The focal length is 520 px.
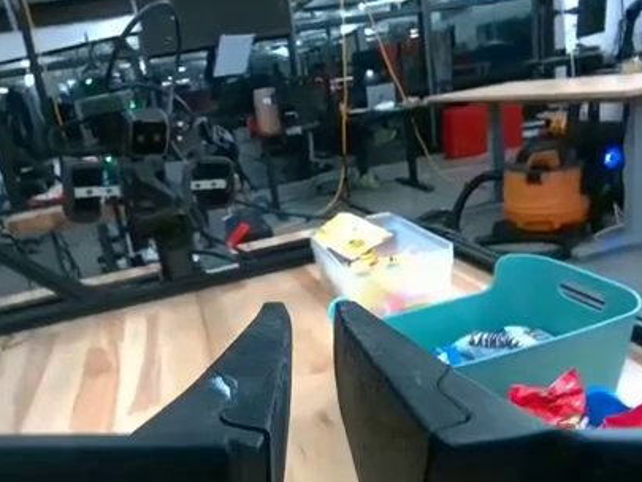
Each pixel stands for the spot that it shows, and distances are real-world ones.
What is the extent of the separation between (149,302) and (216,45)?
11.602 feet

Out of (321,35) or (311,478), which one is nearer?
(311,478)

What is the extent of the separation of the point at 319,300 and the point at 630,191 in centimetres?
271.0

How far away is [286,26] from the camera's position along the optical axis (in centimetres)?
404.9

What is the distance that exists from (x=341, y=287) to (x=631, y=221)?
276.0cm

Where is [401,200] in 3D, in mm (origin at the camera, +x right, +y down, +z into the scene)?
(647, -330, 4308)

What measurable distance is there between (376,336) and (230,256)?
2.262 ft

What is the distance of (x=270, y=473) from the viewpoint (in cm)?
6.2

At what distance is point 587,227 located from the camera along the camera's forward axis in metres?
3.075

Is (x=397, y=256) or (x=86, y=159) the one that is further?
(x=397, y=256)

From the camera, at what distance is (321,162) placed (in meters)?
4.478

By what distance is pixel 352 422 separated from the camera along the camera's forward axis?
0.092 m

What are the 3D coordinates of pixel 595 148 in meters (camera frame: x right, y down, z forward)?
(1.542, -0.525, 3.067)

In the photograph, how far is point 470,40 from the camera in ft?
15.813

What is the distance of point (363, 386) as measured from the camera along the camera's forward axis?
84mm

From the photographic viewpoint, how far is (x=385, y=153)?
4.813 m

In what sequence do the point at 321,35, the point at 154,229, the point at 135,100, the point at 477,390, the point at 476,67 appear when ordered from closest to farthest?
the point at 477,390 < the point at 135,100 < the point at 154,229 < the point at 321,35 < the point at 476,67

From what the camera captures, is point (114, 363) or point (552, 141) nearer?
point (114, 363)

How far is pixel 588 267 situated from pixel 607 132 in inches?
34.24

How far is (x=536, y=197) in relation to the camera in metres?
3.041

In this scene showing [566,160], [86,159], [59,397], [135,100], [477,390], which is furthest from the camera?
[566,160]

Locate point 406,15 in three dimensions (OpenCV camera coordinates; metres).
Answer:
(0.735, -1.972, 4.600)

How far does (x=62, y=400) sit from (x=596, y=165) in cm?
319.3
